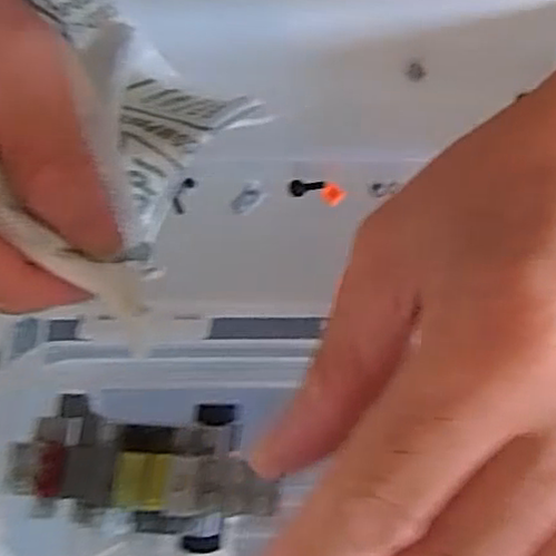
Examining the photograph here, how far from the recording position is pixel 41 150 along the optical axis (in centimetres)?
23.7

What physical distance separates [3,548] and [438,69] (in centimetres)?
28.6

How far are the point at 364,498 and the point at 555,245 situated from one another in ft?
0.220

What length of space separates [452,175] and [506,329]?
0.180 ft

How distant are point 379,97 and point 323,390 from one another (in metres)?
0.236

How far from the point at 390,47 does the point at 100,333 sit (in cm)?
20.5

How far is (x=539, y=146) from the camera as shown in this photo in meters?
0.167

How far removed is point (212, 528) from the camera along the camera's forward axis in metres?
0.237

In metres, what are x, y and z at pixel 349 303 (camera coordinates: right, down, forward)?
(0.020, 0.006, 0.191)

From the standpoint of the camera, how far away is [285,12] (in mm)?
339

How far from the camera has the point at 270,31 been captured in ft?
1.152

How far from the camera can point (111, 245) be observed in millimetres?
253

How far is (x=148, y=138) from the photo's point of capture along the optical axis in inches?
11.38

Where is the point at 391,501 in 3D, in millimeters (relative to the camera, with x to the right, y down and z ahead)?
(25, 46, 152)

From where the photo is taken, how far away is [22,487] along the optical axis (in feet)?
0.821

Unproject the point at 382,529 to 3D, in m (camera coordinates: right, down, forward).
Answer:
(0.023, 0.053, 0.156)

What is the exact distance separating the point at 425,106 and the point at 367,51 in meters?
0.043

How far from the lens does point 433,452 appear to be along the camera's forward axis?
0.145 m
